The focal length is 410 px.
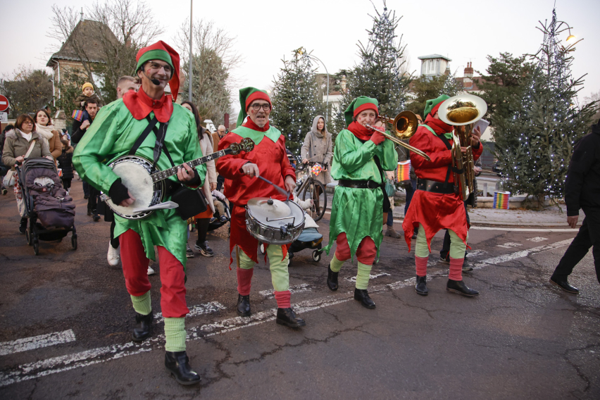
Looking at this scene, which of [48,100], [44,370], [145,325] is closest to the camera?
[44,370]

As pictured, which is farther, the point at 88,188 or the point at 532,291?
the point at 88,188

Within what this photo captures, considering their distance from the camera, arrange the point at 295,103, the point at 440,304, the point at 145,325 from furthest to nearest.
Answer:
the point at 295,103 → the point at 440,304 → the point at 145,325

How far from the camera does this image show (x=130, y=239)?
280 cm

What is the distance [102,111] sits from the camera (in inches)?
107

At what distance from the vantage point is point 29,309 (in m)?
3.72

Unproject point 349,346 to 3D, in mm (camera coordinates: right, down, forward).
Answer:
(394, 1160, 3231)

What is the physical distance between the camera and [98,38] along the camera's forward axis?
2667 centimetres

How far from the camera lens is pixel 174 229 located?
2.77 meters

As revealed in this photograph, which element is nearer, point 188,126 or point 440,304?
point 188,126

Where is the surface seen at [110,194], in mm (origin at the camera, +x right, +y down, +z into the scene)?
(-1189, -33, 2571)

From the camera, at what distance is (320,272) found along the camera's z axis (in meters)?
5.20

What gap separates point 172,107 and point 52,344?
2006mm

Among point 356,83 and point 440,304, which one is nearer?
point 440,304

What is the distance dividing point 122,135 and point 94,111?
161 inches

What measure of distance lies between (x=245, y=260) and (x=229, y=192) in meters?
0.63

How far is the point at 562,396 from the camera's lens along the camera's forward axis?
8.72ft

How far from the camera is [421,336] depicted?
344 centimetres

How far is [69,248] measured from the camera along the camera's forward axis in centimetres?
588

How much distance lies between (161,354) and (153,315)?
0.59 m

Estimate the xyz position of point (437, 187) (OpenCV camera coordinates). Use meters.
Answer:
(1.49, -0.13, 4.43)

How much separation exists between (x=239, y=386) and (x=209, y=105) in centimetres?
3139

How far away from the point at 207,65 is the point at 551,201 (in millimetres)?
27053
